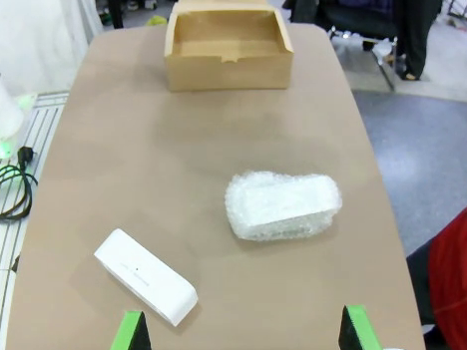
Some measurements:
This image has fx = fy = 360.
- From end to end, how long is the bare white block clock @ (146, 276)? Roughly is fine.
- Around 14 centimetres
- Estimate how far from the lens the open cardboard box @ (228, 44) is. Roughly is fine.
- Around 79 centimetres
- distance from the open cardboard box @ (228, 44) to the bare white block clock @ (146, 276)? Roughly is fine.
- Around 60 centimetres
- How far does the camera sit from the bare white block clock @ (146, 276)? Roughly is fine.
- Around 42 centimetres
